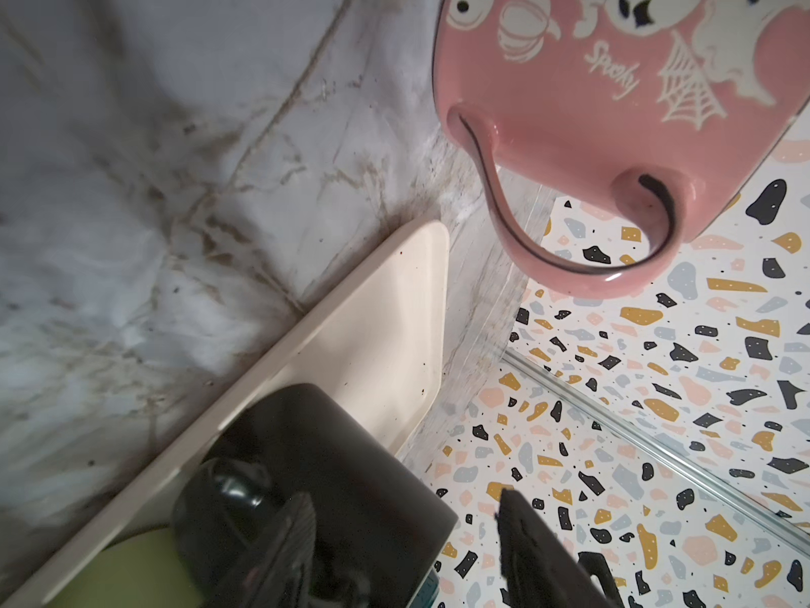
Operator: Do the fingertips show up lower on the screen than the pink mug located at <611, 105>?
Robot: Yes
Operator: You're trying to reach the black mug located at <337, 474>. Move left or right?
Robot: Left
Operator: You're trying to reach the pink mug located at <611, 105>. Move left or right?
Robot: Right
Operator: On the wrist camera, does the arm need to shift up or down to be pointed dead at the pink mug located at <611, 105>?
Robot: Up
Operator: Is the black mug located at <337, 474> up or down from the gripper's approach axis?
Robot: Down
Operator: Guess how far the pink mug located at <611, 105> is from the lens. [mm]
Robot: Around 108 millimeters
